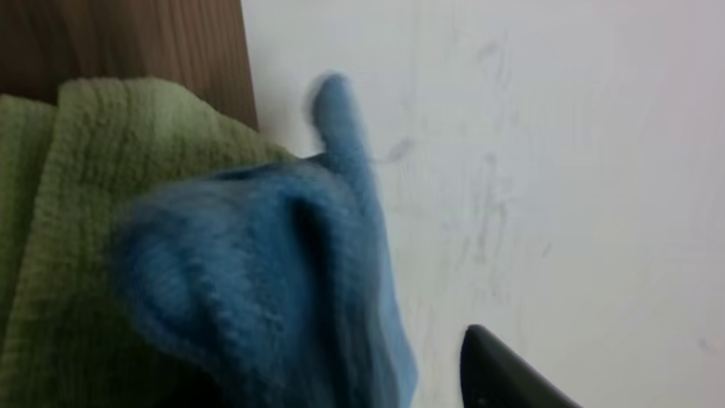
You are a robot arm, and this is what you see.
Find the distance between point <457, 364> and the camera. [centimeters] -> 32.6 centimeters
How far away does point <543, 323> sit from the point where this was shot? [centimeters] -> 29.0 centimeters
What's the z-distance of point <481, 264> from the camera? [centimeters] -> 28.5 centimeters
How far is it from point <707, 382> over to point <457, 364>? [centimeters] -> 17.8 centimeters
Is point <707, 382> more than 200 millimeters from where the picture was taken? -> Yes
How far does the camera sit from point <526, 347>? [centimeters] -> 30.2 centimeters
